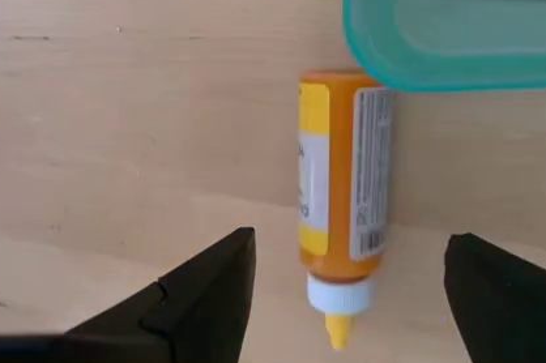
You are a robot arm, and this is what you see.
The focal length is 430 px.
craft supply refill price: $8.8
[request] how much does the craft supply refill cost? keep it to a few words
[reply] it costs $8.8
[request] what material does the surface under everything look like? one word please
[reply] wood
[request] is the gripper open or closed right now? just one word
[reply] open
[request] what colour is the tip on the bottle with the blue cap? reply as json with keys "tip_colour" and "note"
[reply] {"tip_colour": "yellow", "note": "the bottle's cap is white, not blue"}
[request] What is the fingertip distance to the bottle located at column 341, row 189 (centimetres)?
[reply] roughly 4.4 cm
